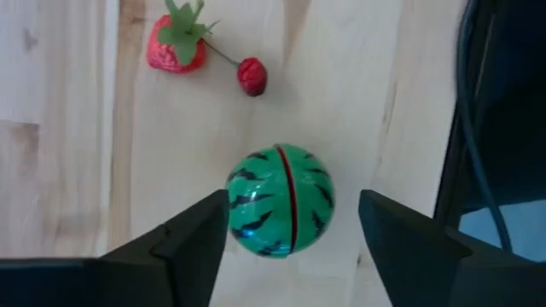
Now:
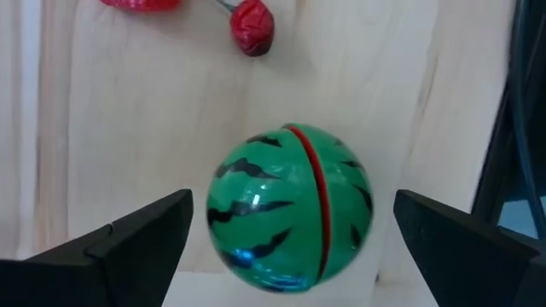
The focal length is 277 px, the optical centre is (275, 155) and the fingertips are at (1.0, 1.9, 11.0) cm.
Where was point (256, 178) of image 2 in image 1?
[252, 181]
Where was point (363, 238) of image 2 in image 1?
[325, 221]
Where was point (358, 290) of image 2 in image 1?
[344, 269]
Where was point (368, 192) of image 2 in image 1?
[328, 189]
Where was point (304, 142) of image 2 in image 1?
[283, 157]
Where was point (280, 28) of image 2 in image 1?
[272, 75]
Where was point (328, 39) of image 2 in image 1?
[308, 79]
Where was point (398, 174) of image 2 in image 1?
[370, 176]
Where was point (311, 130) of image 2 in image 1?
[289, 148]
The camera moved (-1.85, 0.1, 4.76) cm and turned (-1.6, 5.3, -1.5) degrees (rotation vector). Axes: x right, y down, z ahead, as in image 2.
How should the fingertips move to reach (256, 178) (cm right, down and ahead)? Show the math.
Match in image 1: (252, 181)
Lens distortion: small
Without the rotation = (252, 181) rotated by (1.6, -5.3, 1.5) degrees = (225, 173)
Disparity in x = 225 − 256 = -31 px
Pixels from centre = 225 − 275 = -50 px
Depth = (focal length × move right − pixels from centre × move ahead) ÷ disparity = (277 × (-1.85) − (-50) × 4.76) ÷ (-31) = (-512.45 − (-238)) ÷ (-31) = -274.45 ÷ (-31) = 8.9 cm
Right of the camera = (x − centre x) × depth ÷ focal length = (256 − 275) × 8.9 ÷ 277 = -0.6 cm
Down from the camera = (y − centre y) × depth ÷ focal length = (178 − 155) × 8.9 ÷ 277 = 0.7 cm
From the fingertips = (right, down, depth) − fingertips = (-0.6, 0.7, 8.9) − (1.0, 1.9, 11.0) = (-1.6, -1.2, -2.1) cm
Is that point where the fingertips would close? no
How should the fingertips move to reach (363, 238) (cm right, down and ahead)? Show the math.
Match in image 1: (325, 221)
Lens distortion: small
Without the rotation = (325, 221) rotated by (1.6, -5.3, 1.5) degrees = (297, 213)
Disparity in x = 297 − 363 = -66 px
Pixels from centre = 297 − 275 = 22 px
Depth = (focal length × move right − pixels from centre × move ahead) ÷ disparity = (277 × (-1.85) − 22 × 4.76) ÷ (-66) = (-512.45 − 104.72) ÷ (-66) = -617.17 ÷ (-66) = 9.4 cm
Right of the camera = (x − centre x) × depth ÷ focal length = (363 − 275) × 9.4 ÷ 277 = 3.0 cm
Down from the camera = (y − centre y) × depth ÷ focal length = (238 − 155) × 9.4 ÷ 277 = 2.8 cm
From the fingertips = (right, down, depth) − fingertips = (3.0, 2.8, 9.4) − (1.0, 1.9, 11.0) = (2.0, 0.9, -1.6) cm
Is that point where the fingertips would close? yes
